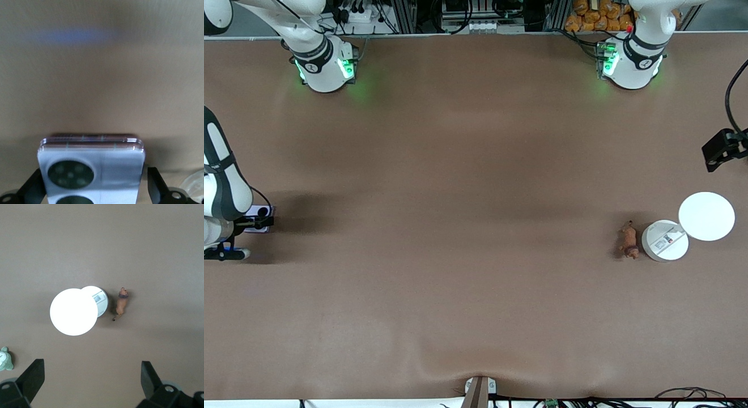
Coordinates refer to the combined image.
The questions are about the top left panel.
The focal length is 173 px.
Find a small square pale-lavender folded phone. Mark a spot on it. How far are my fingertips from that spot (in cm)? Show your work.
Where the fingertips would meet: pixel (97, 170), depth: about 16.4 cm
Small square pale-lavender folded phone: pixel (91, 178), depth: about 12.9 cm
Forward = object depth - fingertip depth = 12.9 - 16.4 = -3.5 cm
Right of the fingertips: about -0.2 cm
Down from the fingertips: about -0.7 cm
Distance = sqrt(forward^2 + right^2 + down^2) = sqrt((-3.5)^2 + (-0.2)^2 + (-0.7)^2) = 3.6 cm
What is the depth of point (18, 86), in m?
0.100
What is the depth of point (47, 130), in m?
0.117
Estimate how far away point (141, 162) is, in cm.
12.4
